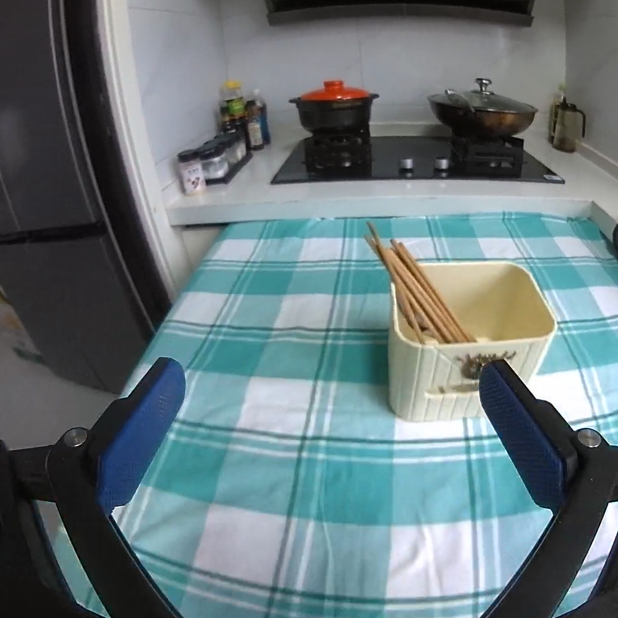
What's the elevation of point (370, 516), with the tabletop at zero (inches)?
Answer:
0 inches
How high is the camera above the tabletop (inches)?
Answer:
13 inches
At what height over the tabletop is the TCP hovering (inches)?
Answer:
9 inches
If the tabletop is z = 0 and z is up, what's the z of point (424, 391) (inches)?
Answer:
2 inches
